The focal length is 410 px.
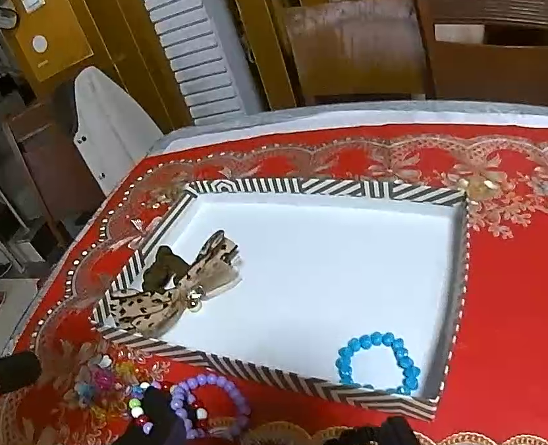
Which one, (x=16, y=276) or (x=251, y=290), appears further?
(x=16, y=276)

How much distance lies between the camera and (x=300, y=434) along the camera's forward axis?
0.854 feet

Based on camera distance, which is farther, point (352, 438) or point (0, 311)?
point (0, 311)

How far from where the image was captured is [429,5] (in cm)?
79.9

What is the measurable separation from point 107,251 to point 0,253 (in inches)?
90.10

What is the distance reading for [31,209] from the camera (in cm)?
222.2

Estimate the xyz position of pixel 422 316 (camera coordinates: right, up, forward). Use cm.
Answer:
(12.3, -7.4, 31.0)

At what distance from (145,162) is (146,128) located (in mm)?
435

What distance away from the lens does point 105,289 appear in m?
0.458

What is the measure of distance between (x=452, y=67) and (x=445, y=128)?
0.428m

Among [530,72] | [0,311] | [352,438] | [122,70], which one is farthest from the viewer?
[0,311]

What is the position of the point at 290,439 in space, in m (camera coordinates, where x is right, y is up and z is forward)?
(0.012, -0.154, 0.258)

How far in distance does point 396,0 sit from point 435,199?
29.64 inches

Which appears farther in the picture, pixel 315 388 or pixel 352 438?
pixel 315 388

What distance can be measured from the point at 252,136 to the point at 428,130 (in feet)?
0.918

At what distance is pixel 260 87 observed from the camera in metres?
1.407

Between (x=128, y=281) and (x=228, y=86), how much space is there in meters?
0.960

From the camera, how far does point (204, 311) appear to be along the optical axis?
37.9cm

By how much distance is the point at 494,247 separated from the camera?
351mm

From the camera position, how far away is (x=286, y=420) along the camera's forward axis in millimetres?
271

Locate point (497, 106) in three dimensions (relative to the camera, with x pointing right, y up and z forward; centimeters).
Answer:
(36.1, 21.3, 57.9)

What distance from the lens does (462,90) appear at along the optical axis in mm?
881

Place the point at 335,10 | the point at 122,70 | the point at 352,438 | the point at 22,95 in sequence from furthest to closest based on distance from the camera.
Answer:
the point at 22,95 > the point at 122,70 > the point at 335,10 > the point at 352,438
